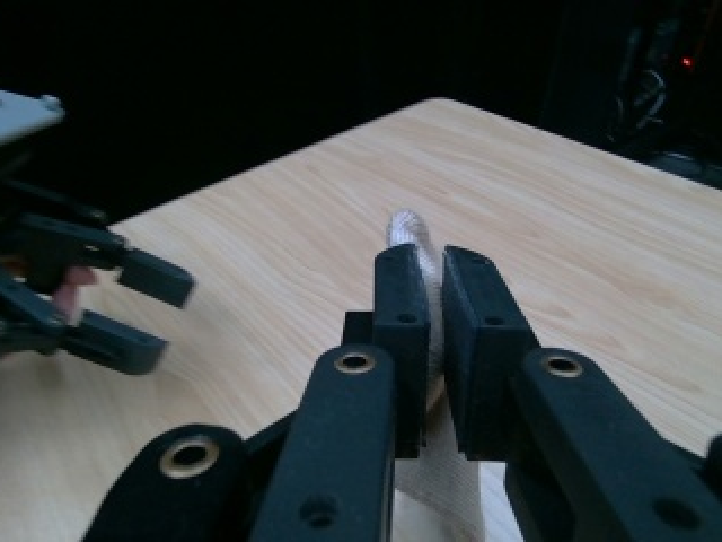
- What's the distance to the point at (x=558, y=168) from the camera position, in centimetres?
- 47.4 centimetres
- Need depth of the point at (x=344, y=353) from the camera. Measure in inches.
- 2.9 inches
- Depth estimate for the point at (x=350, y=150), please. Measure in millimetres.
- 538 millimetres
